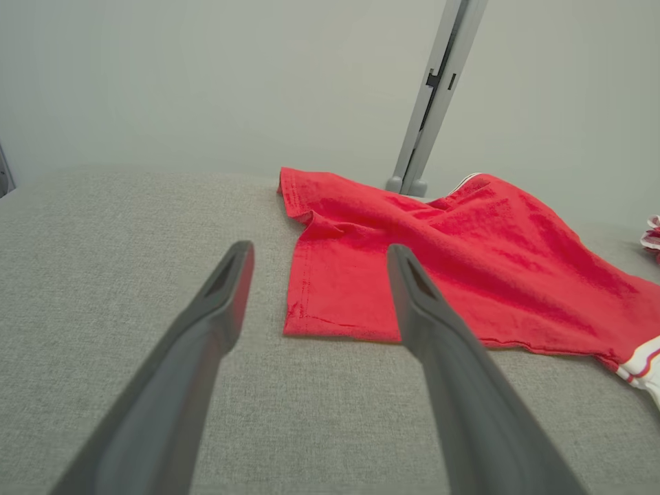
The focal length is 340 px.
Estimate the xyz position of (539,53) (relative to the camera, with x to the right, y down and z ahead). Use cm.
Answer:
(46.3, -42.9, 73.0)

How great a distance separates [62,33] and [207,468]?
84.5 centimetres

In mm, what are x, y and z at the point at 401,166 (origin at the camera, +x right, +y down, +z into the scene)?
(185, -211, 865)

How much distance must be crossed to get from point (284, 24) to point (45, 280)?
638 millimetres

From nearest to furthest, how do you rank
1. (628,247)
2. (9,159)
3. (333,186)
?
(333,186), (628,247), (9,159)

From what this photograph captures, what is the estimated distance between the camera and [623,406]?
10.42 inches

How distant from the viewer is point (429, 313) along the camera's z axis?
0.08 meters

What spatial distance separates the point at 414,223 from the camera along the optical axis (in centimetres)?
34.0

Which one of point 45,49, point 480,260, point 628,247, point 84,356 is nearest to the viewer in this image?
point 84,356

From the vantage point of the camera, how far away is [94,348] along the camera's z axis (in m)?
0.22

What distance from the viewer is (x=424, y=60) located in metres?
0.72

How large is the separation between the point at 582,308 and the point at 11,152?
1134 millimetres

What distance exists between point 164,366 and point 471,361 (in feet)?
0.20

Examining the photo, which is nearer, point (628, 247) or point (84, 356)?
point (84, 356)

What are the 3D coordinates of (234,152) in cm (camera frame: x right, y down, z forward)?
(-23.2, -23.5, 79.8)

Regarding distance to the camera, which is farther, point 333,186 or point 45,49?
point 45,49

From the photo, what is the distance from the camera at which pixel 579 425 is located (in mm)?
246

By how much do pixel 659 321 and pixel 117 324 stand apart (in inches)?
19.19

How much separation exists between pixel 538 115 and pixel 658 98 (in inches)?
12.17

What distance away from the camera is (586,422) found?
0.817 feet

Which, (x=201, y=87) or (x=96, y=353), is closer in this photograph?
(x=96, y=353)

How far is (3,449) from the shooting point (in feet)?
0.54

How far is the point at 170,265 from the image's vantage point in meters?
0.29
